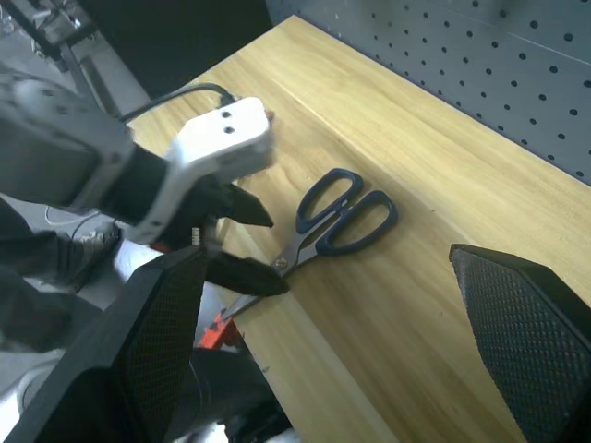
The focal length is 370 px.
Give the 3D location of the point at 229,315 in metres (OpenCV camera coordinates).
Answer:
(-0.051, 0.079, 0.303)

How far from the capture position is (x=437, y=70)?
0.347 meters

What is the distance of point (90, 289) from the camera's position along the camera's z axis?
1.179m

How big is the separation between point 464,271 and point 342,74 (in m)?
0.382

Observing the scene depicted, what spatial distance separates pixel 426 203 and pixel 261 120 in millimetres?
176

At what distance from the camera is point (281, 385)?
26.8 cm

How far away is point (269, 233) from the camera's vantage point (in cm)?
34.1

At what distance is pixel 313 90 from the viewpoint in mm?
428

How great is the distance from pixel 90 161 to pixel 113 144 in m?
0.015

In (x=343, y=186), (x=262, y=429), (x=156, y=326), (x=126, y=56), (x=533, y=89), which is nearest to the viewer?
(x=156, y=326)

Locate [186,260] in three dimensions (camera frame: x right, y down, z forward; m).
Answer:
(-0.025, 0.010, 0.088)

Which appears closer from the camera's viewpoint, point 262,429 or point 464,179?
point 464,179

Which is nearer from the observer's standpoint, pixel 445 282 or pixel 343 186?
pixel 445 282

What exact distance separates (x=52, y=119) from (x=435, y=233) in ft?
0.879

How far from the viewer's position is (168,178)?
206 mm

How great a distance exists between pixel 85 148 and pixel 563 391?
0.199 metres

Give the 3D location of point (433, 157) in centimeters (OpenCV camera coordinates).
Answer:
(13.0, -5.8, 33.3)

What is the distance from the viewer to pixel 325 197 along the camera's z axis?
0.345 meters

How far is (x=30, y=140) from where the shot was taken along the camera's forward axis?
165 mm

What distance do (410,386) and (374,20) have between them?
13.89 inches

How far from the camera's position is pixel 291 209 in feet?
1.142

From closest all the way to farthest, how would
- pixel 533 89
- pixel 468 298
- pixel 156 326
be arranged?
pixel 156 326, pixel 468 298, pixel 533 89
